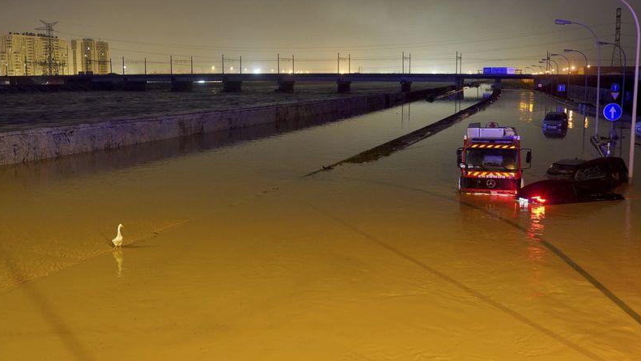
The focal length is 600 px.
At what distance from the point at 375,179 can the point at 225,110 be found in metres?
26.2

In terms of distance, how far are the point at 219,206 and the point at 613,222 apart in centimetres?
1078

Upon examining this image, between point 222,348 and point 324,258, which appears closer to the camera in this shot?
point 222,348

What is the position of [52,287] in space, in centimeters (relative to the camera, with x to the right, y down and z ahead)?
(-460, 184, 1026)

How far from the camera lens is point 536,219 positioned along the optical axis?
51.6 ft

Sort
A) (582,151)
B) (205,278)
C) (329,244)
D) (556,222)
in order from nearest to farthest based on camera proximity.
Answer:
(205,278) → (329,244) → (556,222) → (582,151)

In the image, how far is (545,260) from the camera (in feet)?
39.3

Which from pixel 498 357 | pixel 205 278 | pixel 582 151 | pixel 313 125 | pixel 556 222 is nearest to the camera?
pixel 498 357

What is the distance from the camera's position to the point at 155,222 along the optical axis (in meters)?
15.7

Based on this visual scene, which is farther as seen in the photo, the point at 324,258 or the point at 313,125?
the point at 313,125

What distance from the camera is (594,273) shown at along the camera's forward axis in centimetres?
1110

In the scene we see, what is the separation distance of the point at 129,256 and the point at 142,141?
25.3 metres

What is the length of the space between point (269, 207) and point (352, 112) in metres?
60.5

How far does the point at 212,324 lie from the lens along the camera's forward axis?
8629 mm

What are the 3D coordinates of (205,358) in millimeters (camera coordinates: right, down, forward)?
(-1467, 2259, 7613)

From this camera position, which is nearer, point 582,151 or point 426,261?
point 426,261

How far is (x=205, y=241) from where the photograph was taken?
13267 millimetres

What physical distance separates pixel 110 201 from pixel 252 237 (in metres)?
7.27

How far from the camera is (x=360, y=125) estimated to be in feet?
182

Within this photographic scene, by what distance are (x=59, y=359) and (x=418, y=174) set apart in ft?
58.6

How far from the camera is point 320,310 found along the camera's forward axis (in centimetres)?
921

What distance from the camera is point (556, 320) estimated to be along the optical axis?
880cm

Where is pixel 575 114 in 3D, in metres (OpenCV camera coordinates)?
(27.75, -7.19, 65.39)
